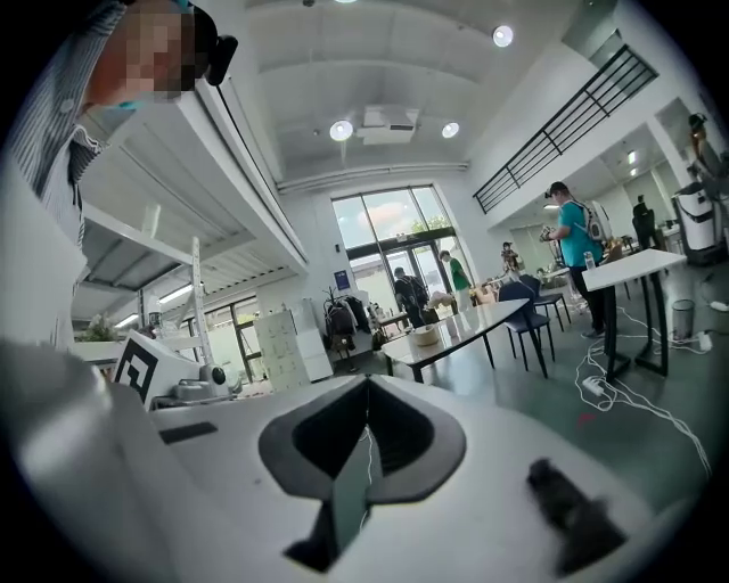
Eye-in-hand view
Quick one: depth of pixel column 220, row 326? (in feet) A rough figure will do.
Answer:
13
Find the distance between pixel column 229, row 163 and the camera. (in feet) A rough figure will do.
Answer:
3
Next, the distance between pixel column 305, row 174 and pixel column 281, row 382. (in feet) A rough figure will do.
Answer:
18
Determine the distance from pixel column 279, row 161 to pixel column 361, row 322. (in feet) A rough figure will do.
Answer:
15
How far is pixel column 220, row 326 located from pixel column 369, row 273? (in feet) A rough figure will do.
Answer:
15
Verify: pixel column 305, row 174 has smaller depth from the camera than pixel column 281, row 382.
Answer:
no
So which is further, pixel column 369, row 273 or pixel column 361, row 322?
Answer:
pixel column 369, row 273
